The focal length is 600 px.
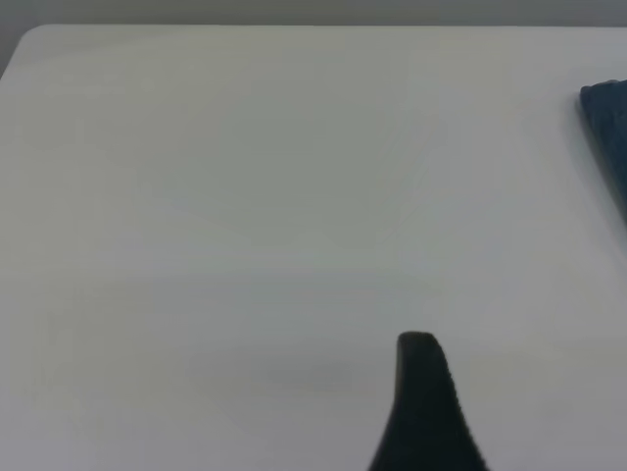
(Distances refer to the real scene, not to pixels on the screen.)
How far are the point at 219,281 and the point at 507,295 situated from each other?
234mm

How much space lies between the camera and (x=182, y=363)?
1.484ft

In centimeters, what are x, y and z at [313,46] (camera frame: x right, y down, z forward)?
(-0.8, -22.1, 67.8)

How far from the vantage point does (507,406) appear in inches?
16.96

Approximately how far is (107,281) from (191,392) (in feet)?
0.410

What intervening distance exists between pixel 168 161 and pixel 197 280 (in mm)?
140

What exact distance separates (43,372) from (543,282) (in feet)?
1.292

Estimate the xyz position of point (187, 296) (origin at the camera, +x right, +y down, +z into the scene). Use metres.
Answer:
(-0.107, 0.044, 0.486)

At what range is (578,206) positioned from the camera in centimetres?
53.8

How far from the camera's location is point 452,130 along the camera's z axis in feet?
1.958

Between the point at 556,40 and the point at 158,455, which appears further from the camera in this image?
the point at 556,40

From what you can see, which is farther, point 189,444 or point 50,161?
point 50,161

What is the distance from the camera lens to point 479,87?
63.5 cm

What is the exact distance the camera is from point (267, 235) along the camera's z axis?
522 millimetres

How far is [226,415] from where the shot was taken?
42.9 cm

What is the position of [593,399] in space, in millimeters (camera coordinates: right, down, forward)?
(195, 112, 433)

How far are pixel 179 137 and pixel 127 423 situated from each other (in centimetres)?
28.3

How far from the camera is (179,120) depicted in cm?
60.6

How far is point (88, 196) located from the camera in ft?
1.796

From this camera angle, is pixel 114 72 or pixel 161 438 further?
pixel 114 72

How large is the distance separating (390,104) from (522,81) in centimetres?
14.6
